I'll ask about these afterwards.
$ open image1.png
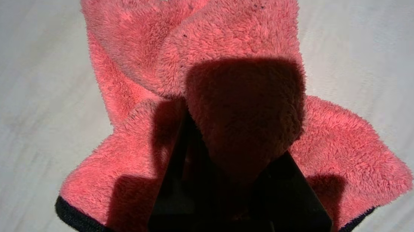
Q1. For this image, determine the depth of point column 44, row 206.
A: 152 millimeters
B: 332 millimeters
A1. A

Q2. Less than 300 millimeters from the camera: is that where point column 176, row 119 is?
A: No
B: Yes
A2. B

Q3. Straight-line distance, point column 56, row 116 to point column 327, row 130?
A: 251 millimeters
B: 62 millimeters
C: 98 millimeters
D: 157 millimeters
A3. D

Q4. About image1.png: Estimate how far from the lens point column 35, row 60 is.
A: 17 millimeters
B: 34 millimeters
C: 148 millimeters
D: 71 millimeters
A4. C

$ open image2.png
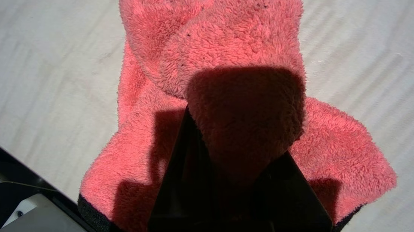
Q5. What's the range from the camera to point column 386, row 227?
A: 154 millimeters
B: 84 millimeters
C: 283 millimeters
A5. A

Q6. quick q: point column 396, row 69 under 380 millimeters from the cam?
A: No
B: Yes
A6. B

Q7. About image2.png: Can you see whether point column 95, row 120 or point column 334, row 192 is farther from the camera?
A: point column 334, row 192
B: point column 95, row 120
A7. B

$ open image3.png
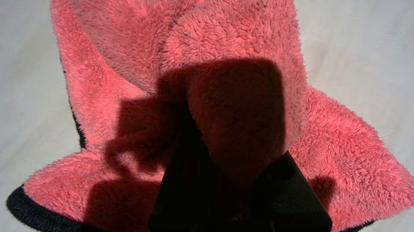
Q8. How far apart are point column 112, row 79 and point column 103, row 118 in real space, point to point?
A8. 20 millimeters

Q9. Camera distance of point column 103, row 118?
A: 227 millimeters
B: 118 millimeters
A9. B

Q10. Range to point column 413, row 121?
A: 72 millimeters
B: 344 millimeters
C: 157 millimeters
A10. C

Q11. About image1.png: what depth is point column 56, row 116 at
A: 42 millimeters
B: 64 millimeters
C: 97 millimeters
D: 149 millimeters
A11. D

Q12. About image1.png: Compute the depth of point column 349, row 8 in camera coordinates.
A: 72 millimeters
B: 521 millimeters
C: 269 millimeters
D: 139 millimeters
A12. D

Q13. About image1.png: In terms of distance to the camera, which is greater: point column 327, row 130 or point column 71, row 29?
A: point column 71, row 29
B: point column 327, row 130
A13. A

